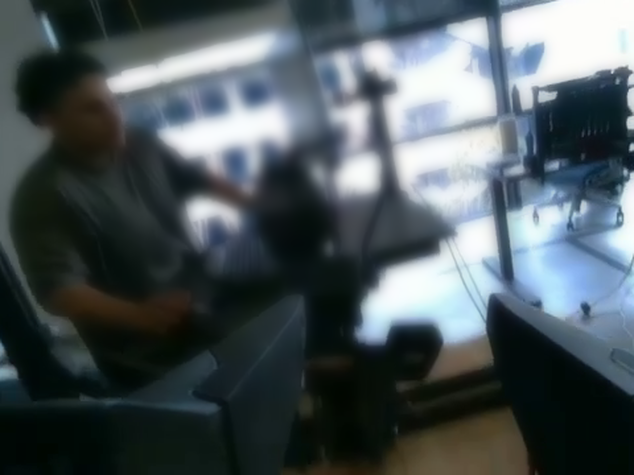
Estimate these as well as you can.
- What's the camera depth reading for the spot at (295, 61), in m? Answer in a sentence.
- Its depth is about 1.07 m.
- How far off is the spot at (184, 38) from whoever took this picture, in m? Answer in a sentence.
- It's roughly 3.28 m from the lens.
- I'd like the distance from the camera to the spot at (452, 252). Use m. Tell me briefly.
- Looks like 3.23 m.
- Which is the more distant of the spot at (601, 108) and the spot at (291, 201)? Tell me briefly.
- The spot at (601, 108), by depth.
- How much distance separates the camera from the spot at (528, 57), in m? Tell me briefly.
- 3.32 m, roughly.
